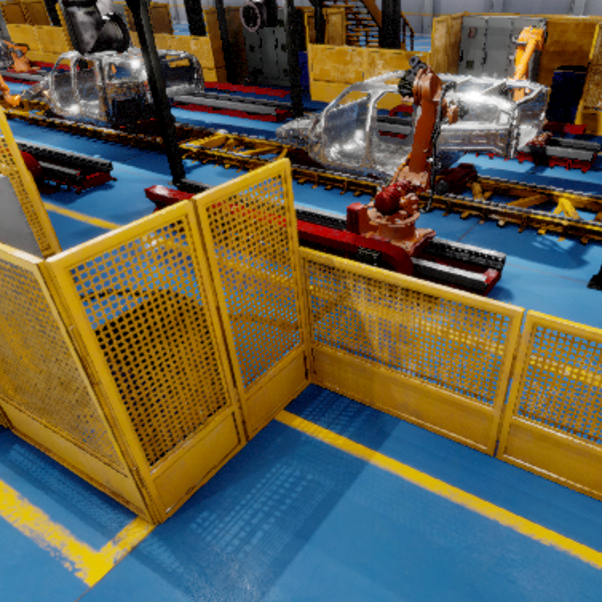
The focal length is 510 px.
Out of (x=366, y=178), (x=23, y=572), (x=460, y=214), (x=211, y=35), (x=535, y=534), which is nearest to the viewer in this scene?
(x=535, y=534)

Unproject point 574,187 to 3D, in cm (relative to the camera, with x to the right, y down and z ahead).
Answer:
(519, -212, 935)

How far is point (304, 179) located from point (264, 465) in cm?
712

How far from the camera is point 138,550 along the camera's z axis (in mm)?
3808

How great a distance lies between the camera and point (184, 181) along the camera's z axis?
9.71 metres

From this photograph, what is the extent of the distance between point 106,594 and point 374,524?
194cm

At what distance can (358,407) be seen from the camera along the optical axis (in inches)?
191

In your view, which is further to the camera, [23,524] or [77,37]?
[77,37]

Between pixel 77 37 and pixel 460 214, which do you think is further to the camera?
pixel 77 37

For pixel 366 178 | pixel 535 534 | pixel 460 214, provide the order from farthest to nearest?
pixel 366 178 → pixel 460 214 → pixel 535 534

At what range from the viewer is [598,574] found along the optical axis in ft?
10.4

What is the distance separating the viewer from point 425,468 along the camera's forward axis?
13.6 ft

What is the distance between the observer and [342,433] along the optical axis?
4.59m

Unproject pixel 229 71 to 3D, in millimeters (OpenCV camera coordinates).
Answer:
(-2264, -7727, 18984)

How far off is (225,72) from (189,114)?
170 inches

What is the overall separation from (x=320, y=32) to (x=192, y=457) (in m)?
15.2

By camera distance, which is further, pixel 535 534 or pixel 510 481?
pixel 510 481

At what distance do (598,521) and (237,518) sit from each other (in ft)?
9.20

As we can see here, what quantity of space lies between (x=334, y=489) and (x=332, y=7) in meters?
18.9

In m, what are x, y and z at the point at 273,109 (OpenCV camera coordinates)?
(-0.58, -4.92, 14.24)

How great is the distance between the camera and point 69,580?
367 cm

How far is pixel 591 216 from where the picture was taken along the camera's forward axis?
26.9 feet

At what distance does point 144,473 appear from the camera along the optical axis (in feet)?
12.1
